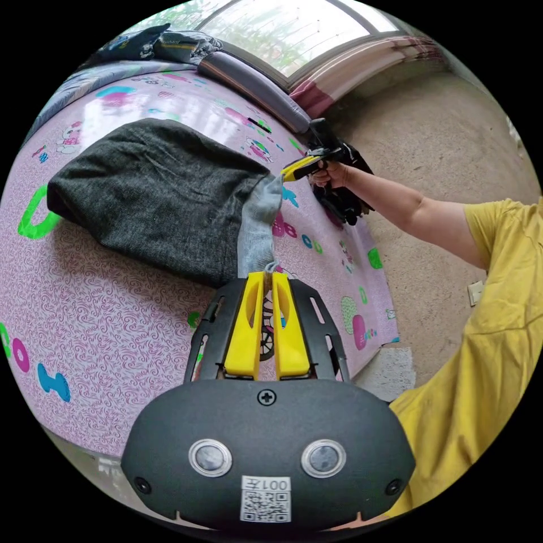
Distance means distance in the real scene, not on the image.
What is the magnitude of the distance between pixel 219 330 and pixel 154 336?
0.080 metres

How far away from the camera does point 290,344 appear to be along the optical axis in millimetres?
72

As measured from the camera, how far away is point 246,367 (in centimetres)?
6.2

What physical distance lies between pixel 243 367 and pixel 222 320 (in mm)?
29

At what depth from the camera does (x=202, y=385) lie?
0.048m

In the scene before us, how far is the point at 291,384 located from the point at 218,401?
27 mm

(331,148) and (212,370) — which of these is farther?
(331,148)

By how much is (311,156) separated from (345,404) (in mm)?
344

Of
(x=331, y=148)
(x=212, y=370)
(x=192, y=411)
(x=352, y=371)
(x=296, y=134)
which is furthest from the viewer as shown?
(x=296, y=134)

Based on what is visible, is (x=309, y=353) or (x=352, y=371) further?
(x=352, y=371)

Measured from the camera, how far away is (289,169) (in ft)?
0.795

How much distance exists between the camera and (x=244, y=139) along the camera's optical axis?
13.57 inches

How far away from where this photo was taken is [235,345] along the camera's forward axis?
0.071 metres

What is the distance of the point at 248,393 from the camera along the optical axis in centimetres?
4.7

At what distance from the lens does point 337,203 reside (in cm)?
54.0

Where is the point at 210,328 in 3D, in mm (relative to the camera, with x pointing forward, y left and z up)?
(77, 33, -27)

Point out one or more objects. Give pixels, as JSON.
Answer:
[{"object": "yellow shirt", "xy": [498, 316]}, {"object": "window", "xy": [294, 27]}, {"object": "bed", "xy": [113, 316]}]

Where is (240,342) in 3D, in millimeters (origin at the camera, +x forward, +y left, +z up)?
(72, 16, -31)
